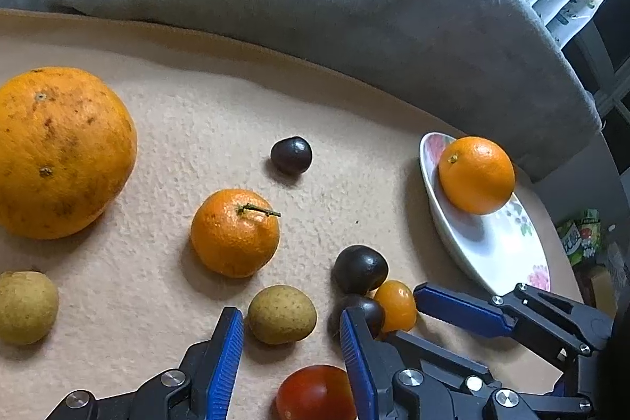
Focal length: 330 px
**How wide does the dark round fruit at pixel (358, 271) measure?**
0.026 m

**What's the distance to the dark round fruit at pixel (358, 271) from the camera position?**
0.154 m

